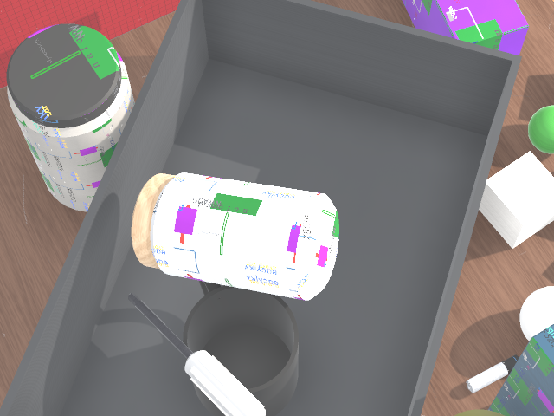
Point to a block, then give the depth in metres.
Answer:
[519,199], 0.871 metres

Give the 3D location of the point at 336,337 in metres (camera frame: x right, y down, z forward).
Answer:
(0.046, 0.100, 0.871)

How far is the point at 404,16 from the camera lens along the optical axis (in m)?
0.999

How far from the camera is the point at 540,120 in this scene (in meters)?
0.913

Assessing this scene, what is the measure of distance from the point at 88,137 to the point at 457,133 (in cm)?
31.8

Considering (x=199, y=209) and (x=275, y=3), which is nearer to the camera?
(x=199, y=209)

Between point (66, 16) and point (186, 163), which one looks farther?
point (66, 16)

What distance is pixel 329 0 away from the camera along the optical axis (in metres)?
1.007

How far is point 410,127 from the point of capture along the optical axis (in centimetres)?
94.8

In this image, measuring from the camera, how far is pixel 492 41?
0.906 meters

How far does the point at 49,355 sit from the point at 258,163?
0.252 metres

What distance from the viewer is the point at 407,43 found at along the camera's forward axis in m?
0.862

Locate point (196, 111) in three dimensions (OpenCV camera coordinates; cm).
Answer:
(-6.8, -8.2, 95.7)

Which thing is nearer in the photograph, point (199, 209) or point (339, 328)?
point (199, 209)

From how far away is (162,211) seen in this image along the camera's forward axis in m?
0.768

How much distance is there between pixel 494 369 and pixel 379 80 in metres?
0.250

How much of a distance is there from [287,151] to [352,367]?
0.193 m

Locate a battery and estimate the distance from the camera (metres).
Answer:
(492, 374), 0.849 metres

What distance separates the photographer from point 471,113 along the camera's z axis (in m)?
0.921
